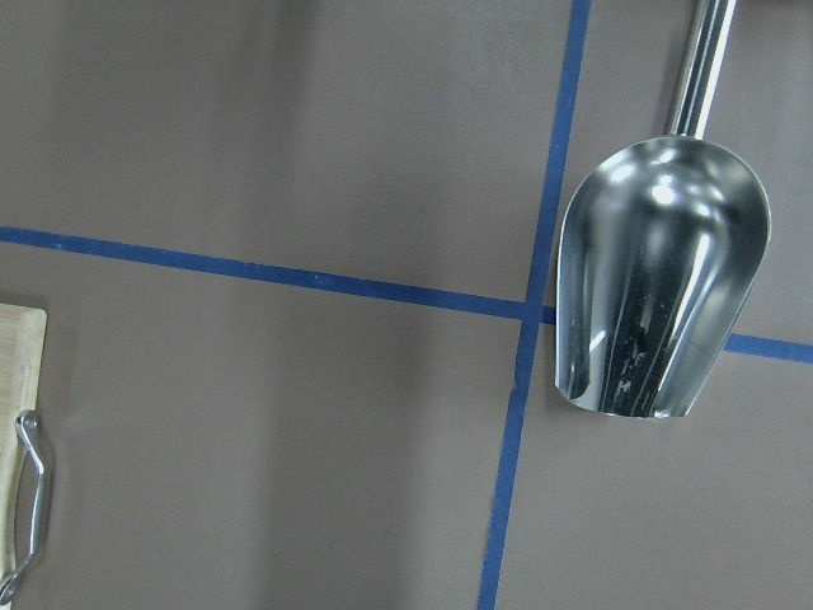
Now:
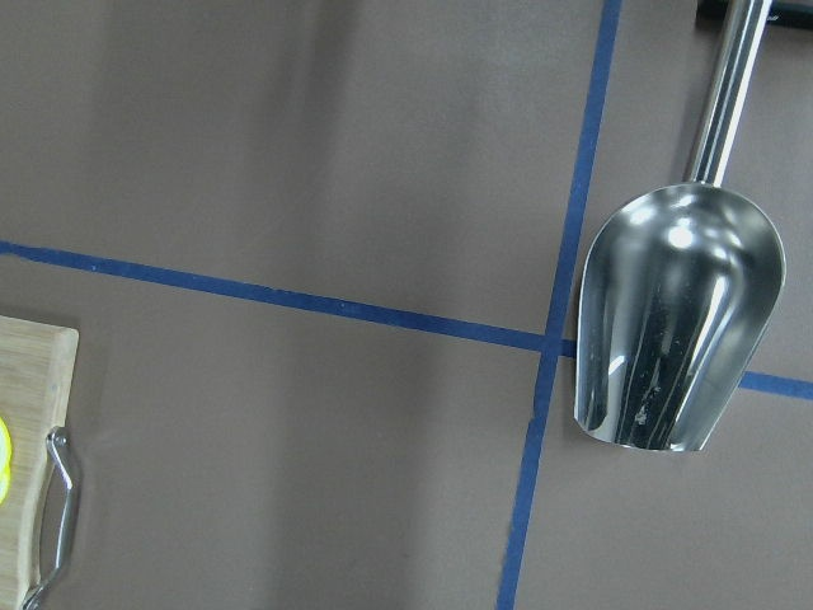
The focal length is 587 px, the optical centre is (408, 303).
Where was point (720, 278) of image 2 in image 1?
[704, 237]
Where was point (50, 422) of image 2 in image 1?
[19, 405]
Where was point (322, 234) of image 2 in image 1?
[293, 204]
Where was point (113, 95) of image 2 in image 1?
[73, 66]
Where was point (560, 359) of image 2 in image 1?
[541, 326]
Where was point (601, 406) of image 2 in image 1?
[583, 374]
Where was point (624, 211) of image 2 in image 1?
[602, 169]
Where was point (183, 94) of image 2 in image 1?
[145, 62]
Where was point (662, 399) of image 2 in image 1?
[646, 365]
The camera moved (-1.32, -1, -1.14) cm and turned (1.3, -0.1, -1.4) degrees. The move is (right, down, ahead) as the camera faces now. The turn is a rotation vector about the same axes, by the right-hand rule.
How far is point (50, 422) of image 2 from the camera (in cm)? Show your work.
Match in image 1: (19, 405)
Lens distortion: small
With the camera's turn undone = (19, 405) rotated by (-1.3, 0.1, 1.4) degrees = (16, 409)
Shift in x = 16 - 50 = -34 px
Pixels from centre = 16 - 408 = -392 px
Depth = (focal length * move right - pixels from centre * move ahead) / shift = (587 * (-1.32) - (-392) * (-1.14)) / (-34) = (-774.84 - 446.88) / (-34) = -1221.72 / (-34) = 35.9 cm
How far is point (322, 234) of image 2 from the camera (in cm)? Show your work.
Match in image 1: (293, 204)
Lens distortion: small
With the camera's turn undone = (293, 204) rotated by (-1.3, 0.1, 1.4) degrees = (297, 215)
Shift in x = 297 - 322 = -25 px
Pixels from centre = 297 - 408 = -111 px
Depth = (focal length * move right - pixels from centre * move ahead) / shift = (587 * (-1.32) - (-111) * (-1.14)) / (-25) = (-774.84 - 126.54) / (-25) = -901.38 / (-25) = 36.1 cm
